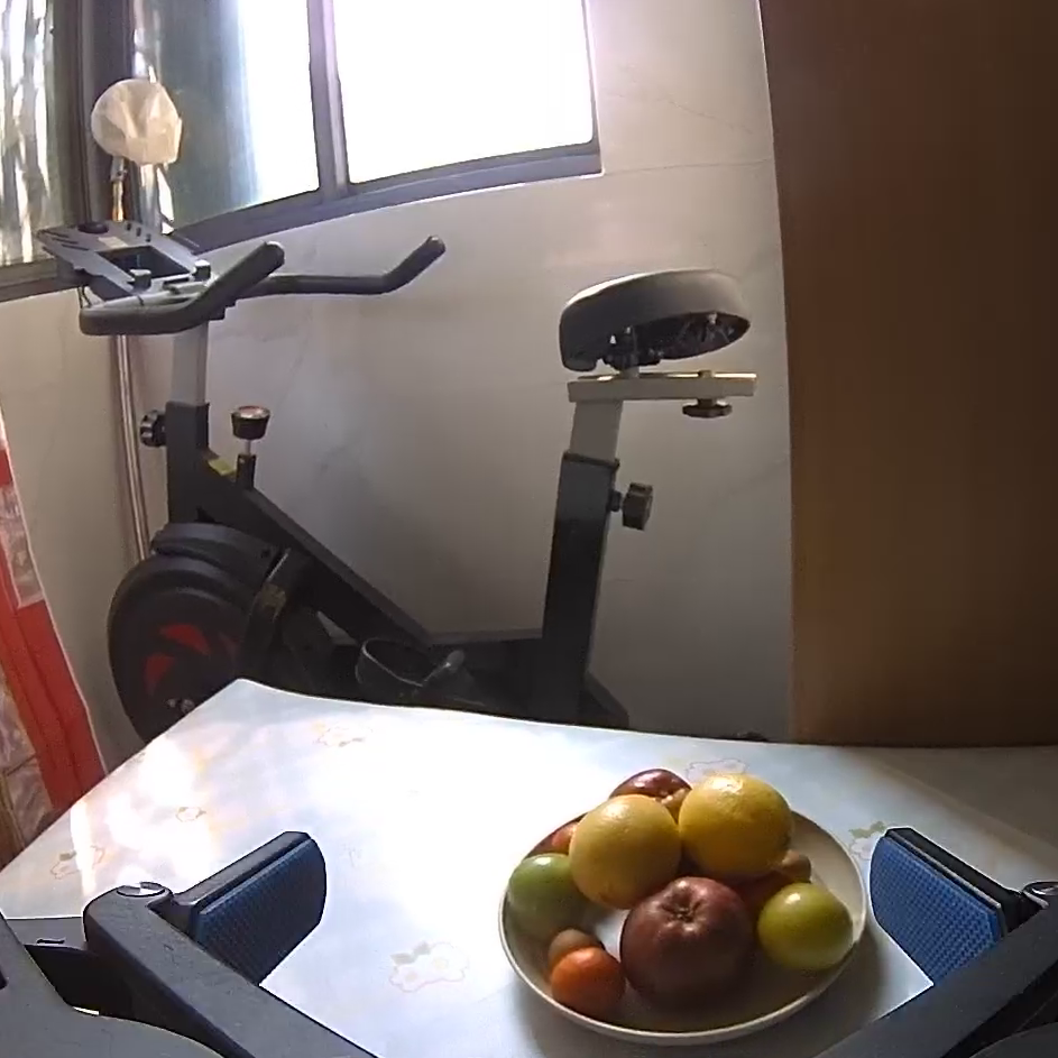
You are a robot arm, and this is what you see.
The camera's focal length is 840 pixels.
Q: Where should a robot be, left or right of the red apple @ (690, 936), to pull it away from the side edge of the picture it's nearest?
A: Left.
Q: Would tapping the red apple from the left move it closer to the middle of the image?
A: No.
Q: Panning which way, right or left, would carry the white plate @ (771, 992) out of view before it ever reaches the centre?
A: Left.
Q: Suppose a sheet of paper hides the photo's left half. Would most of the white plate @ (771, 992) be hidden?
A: No.
